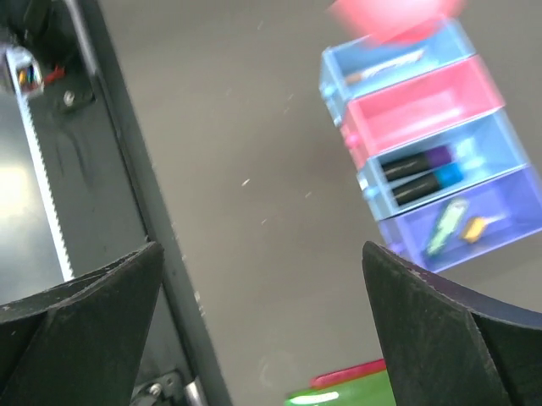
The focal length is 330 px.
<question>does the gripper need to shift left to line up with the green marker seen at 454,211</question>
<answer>no</answer>
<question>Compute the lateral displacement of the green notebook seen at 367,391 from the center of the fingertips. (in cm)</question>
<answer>12.5 cm right or so.</answer>
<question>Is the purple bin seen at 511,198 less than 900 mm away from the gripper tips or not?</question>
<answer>yes</answer>
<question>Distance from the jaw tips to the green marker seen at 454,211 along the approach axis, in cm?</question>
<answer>Still 19.0 cm.</answer>
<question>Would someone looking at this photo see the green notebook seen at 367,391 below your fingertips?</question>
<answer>Yes.</answer>
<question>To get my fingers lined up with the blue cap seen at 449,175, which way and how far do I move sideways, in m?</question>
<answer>My estimate is 0.242 m right.</answer>
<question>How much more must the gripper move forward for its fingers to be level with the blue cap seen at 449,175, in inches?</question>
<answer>Roughly 9.1 in.</answer>
